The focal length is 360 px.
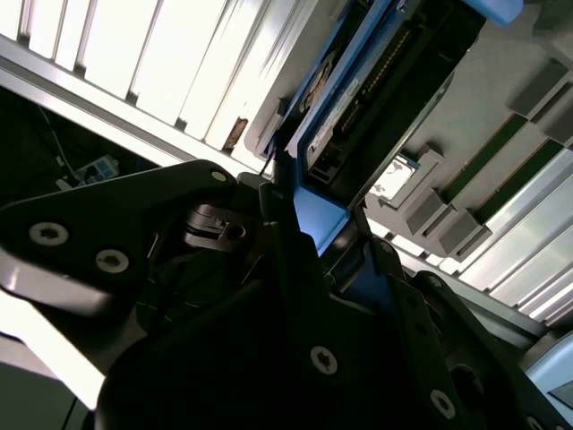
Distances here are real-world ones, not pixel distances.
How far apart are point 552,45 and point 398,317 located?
9.8 centimetres

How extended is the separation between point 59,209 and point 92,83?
9.11 inches

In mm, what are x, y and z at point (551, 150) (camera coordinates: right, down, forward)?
(193, -46, 254)

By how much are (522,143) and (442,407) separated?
0.255 metres

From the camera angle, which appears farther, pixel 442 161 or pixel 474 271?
pixel 474 271

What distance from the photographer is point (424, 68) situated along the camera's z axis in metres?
0.113

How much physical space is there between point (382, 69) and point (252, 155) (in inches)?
6.82

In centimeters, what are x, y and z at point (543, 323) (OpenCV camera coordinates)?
(26.6, 11.4, 36.0)

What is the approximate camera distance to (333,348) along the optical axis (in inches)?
2.68

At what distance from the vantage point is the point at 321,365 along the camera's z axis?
6.4 cm

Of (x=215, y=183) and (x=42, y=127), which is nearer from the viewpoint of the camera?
(x=215, y=183)

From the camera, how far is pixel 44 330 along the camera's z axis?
0.203 ft

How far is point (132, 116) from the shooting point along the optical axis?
26.9 centimetres

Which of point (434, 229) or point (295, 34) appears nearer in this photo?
point (295, 34)

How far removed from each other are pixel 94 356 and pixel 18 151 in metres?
1.432

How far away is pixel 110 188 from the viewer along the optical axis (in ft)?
0.273

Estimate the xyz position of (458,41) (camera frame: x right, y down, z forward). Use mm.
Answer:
(53, -53, 108)

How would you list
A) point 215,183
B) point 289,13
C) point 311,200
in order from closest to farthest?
point 215,183, point 311,200, point 289,13

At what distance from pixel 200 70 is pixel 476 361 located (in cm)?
23.9

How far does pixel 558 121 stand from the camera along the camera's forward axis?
0.799ft

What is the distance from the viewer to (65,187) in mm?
1235

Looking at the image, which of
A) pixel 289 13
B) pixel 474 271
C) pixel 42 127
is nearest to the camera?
pixel 289 13

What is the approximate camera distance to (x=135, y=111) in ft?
0.877
